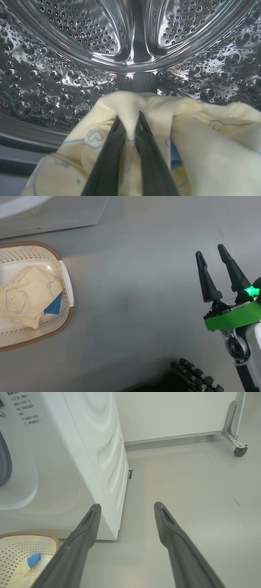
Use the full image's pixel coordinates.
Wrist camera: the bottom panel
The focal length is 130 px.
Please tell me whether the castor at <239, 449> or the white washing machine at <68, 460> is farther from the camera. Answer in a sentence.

Depth comparison of the castor at <239, 449> and the white washing machine at <68, 460>: the farther is the castor.

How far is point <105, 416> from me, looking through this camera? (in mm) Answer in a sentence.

The estimated depth of point <105, 416> from the camera is 402 millimeters.

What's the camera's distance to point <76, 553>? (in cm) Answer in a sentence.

Point <76, 553> lies at roughly 6.9 centimeters from the camera.

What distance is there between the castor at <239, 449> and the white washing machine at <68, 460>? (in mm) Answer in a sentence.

Going straight from the castor at <239, 449> to the white washing machine at <68, 460> covers 855 millimeters.

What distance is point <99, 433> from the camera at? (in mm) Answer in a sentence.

Point <99, 433> sits 355 millimeters from the camera.

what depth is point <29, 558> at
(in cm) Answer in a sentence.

From the lens, point <29, 558> is about 47.0 centimeters away.

